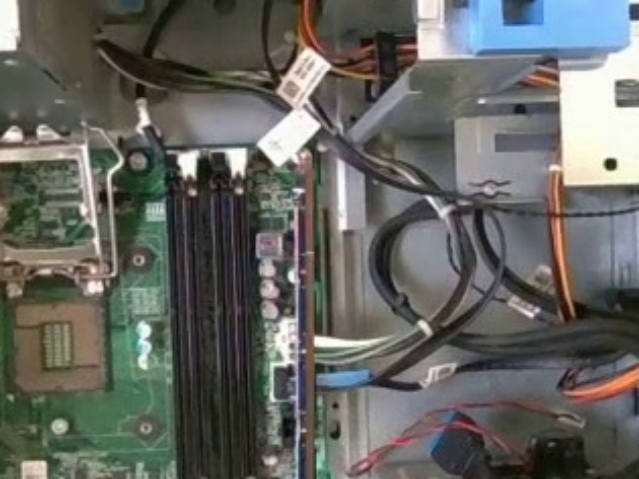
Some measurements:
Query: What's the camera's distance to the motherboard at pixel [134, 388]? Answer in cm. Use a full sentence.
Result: The motherboard at pixel [134, 388] is at a depth of 34.9 centimeters.
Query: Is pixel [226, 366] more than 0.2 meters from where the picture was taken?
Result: yep
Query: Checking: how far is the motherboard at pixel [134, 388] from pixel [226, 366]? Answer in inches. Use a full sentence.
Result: The real-world distance between the motherboard at pixel [134, 388] and pixel [226, 366] is approximately 1.7 inches.
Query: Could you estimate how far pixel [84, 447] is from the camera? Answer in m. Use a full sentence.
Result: The estimated depth of pixel [84, 447] from the camera is 0.347 meters.
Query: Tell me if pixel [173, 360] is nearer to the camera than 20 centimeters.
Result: nope
